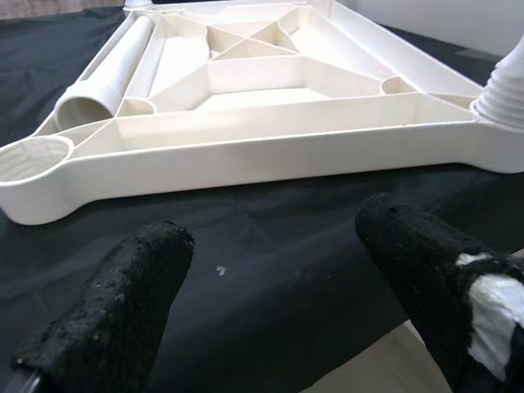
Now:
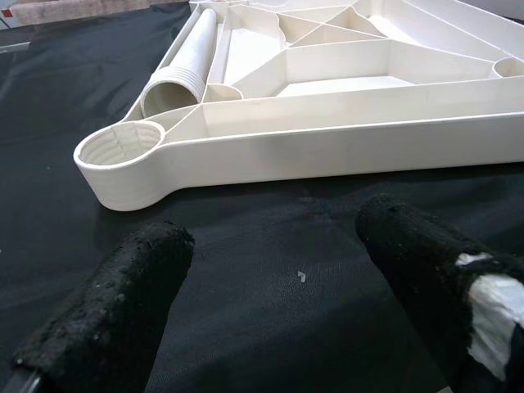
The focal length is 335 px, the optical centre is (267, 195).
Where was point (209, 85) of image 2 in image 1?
[125, 99]
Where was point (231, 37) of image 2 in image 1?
[164, 45]
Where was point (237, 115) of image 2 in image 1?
[151, 129]
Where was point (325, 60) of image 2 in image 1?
[245, 73]
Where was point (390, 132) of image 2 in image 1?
[284, 144]
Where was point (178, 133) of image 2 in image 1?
[88, 147]
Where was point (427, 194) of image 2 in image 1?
[318, 198]
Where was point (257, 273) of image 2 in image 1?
hidden
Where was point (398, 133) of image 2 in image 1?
[291, 145]
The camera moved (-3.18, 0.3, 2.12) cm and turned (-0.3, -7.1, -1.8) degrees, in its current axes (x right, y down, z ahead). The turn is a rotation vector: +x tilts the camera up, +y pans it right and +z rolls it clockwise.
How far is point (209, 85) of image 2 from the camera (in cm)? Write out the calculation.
Match in image 1: (125, 99)
Lens distortion: small
With the camera's turn undone = (125, 99) rotated by (0.3, 7.1, 1.8) degrees = (175, 98)
Shift in x = 175 - 209 = -34 px
Pixels from centre = 175 - 267 = -92 px
Depth = (focal length · move right - pixels from centre · move ahead) / shift = (335 · (-3.18) - (-92) · 2.12) / (-34) = (-1065.3 - (-195.04)) / (-34) = -870.26 / (-34) = 25.6 cm
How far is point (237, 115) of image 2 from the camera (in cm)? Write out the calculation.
Match in image 1: (151, 129)
Lens distortion: small
With the camera's turn undone = (151, 129) rotated by (0.3, 7.1, 1.8) degrees = (198, 127)
Shift in x = 198 - 237 = -39 px
Pixels from centre = 198 - 267 = -69 px
Depth = (focal length · move right - pixels from centre · move ahead) / shift = (335 · (-3.18) - (-69) · 2.12) / (-39) = (-1065.3 - (-146.28)) / (-39) = -919.02 / (-39) = 23.6 cm
